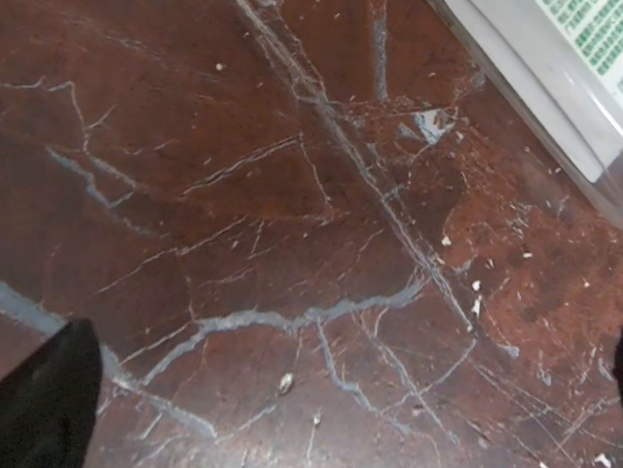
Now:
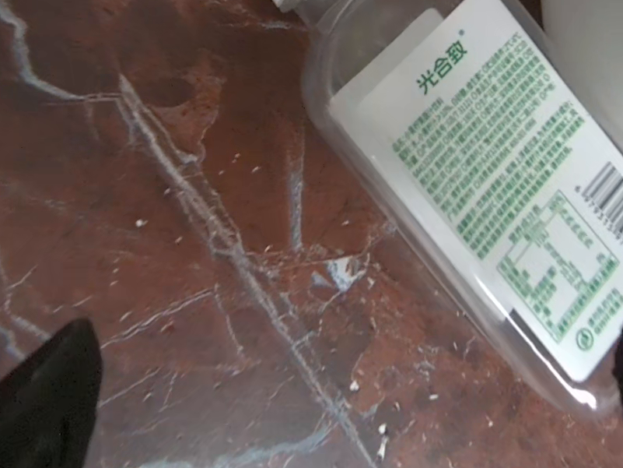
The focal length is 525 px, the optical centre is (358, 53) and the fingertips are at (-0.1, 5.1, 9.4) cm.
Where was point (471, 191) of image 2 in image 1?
[588, 5]
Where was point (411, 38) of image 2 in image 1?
out of view
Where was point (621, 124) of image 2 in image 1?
out of view
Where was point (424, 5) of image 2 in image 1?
out of view
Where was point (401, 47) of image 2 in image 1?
out of view
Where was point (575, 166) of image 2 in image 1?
out of view
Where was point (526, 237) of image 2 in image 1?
out of view
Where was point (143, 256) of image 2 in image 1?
[224, 101]
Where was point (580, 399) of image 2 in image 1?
out of view
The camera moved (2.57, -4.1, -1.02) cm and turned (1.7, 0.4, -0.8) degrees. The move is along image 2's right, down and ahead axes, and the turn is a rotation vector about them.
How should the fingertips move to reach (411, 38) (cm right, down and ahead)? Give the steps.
Same point in image 1: out of view, so can't triangulate
Depth ≈ 14.1 cm
Right of the camera = (x − centre x) × depth ÷ focal length = (411 − 358) × 14.1 ÷ 525 = 1.4 cm
Down from the camera = (y − centre y) × depth ÷ focal length = (38 − 53) × 14.1 ÷ 525 = -0.4 cm
Offset = (right, down, depth) − fingertips = (1.4, -0.4, 14.1) − (-0.1, 5.1, 9.4) = (1.5, -5.5, 4.7) cm
If I closed now, would that point be between the fingertips? no
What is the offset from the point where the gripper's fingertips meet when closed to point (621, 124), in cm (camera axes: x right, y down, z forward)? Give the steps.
Same point in image 1: out of view, so can't triangulate
Depth ≈ 15.6 cm
Right of the camera = (x − centre x) × depth ÷ focal length = (621 − 358) × 15.6 ÷ 525 = 7.8 cm
Down from the camera = (y − centre y) × depth ÷ focal length = (124 − 53) × 15.6 ÷ 525 = 2.1 cm
Offset = (right, down, depth) − fingertips = (7.8, 2.1, 15.6) − (-0.1, 5.1, 9.4) = (7.9, -3.0, 6.2) cm
If I closed now, would that point be between the fingertips? no
